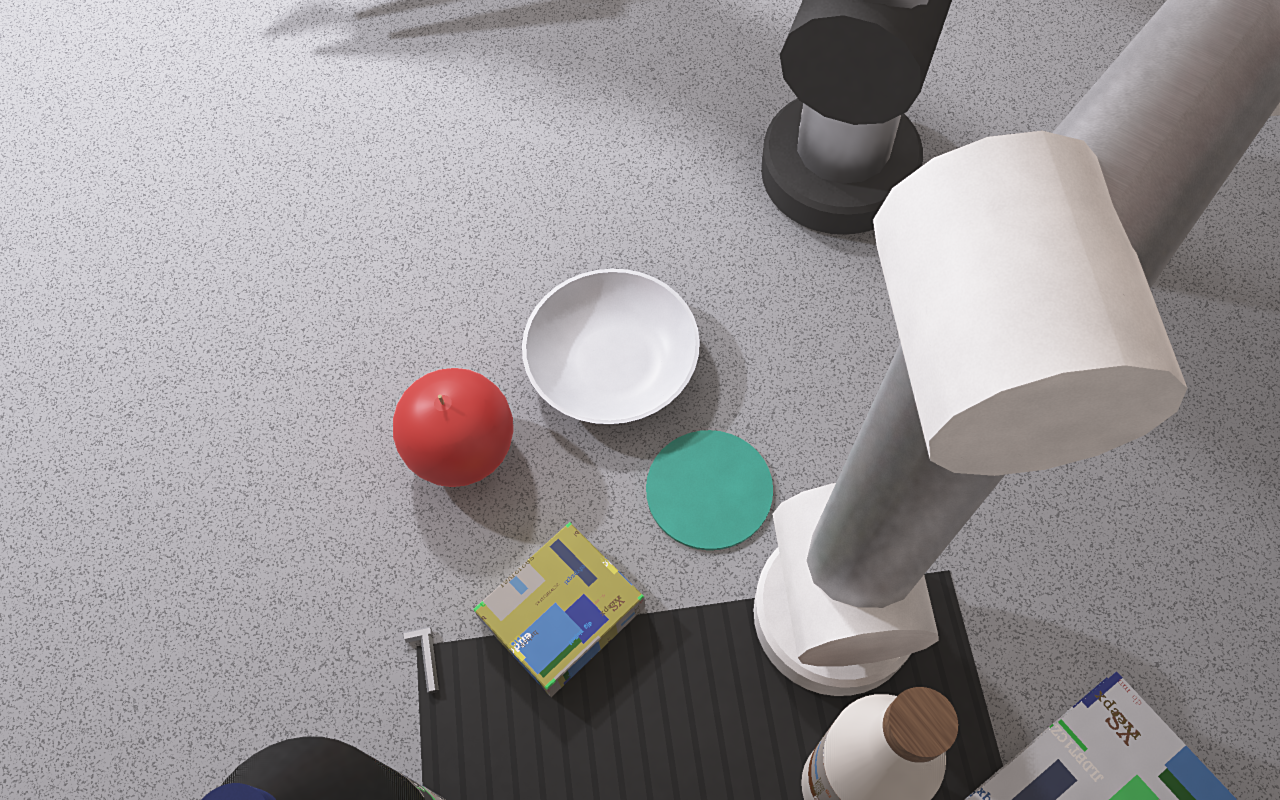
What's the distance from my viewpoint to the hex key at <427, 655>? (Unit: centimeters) 72.0 cm
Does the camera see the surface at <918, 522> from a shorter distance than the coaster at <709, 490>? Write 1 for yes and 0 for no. 1
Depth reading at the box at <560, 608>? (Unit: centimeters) 71.1 cm
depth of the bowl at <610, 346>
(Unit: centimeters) 82.4 cm
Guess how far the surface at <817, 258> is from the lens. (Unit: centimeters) 85.7 cm
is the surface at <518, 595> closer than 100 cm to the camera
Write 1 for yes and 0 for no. 1
